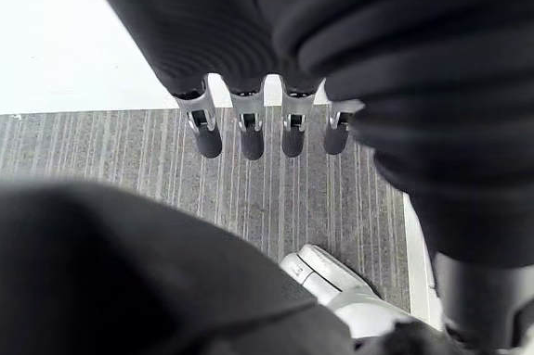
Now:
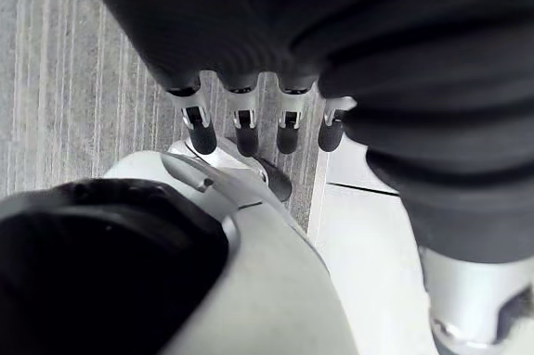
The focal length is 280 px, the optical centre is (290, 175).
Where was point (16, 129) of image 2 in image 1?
hidden
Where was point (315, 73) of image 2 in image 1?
on the gripper
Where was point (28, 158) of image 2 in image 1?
hidden
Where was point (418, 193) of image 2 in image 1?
on the gripper
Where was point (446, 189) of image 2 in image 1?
on the gripper
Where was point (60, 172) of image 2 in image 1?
hidden
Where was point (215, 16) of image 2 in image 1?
on the gripper
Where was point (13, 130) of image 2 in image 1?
hidden
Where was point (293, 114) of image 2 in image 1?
on the gripper
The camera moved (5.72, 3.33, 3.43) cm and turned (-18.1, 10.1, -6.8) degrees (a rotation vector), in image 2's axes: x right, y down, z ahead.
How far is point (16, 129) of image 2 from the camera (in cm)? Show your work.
Match in image 1: hidden, so can't triangulate
Depth by eye ~ 51.6 cm
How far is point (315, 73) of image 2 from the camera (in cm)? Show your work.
Match in image 1: it moves with the camera, so can't triangulate
Depth by eye ~ 8.0 cm
